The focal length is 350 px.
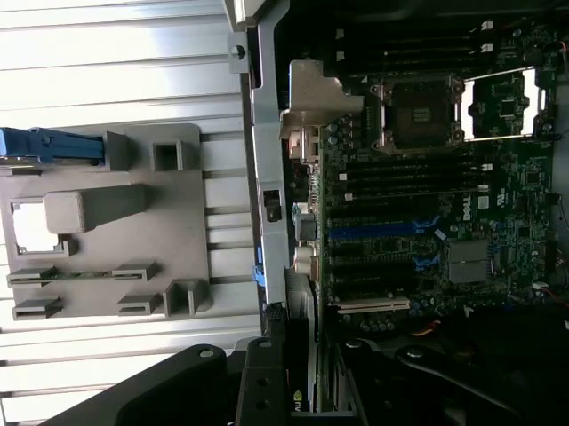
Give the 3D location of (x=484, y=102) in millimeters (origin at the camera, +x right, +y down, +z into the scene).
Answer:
(207, -119, 356)

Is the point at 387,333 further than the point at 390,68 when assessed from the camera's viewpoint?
Yes

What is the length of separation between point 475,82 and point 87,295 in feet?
1.544

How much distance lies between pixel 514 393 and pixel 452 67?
350 millimetres

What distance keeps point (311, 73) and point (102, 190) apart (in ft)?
0.724

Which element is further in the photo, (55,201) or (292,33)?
(292,33)

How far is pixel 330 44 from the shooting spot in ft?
1.120

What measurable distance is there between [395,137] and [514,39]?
154 mm

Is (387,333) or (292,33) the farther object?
(387,333)

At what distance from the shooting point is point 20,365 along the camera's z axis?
0.406 m

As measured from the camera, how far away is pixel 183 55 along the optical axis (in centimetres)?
35.8

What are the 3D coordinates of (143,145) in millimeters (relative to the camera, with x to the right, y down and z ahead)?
(-147, -75, 367)

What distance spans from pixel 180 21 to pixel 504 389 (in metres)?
0.395

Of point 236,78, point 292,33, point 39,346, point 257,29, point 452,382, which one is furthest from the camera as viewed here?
point 39,346

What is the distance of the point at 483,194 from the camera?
0.370 metres

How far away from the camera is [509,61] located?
1.151 feet

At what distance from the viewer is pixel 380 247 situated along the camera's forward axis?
1.229 ft

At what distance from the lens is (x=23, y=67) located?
0.359 metres

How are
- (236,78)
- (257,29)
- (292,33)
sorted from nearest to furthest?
(257,29), (292,33), (236,78)

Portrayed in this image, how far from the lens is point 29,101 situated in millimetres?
364

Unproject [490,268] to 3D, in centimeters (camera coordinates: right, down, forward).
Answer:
(22.4, 5.5, 37.6)

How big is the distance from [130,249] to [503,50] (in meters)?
0.441

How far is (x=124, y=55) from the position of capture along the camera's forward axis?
0.358 metres
